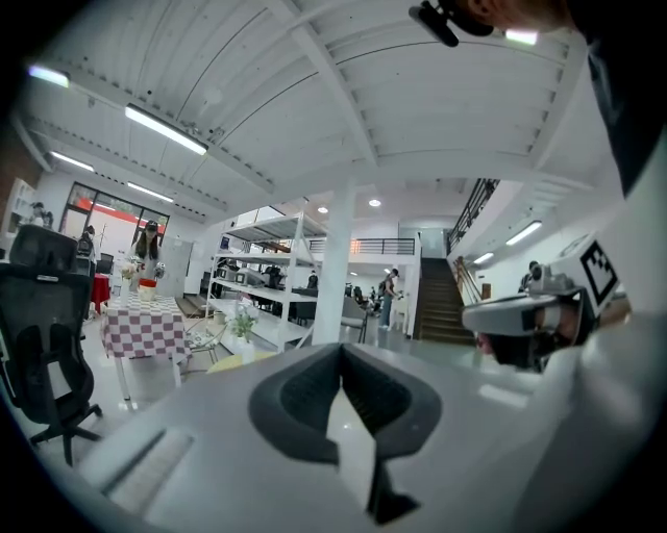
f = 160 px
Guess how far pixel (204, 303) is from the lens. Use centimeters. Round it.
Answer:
Maybe 353 cm.
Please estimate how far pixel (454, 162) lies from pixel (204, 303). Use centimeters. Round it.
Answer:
Around 593 cm, point to point.
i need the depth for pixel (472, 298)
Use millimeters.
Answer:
It's 3186 mm away.
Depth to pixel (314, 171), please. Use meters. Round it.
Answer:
Approximately 2.27 m.
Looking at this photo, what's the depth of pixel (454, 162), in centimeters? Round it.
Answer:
About 138 cm from the camera.
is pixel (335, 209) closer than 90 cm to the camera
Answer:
No.
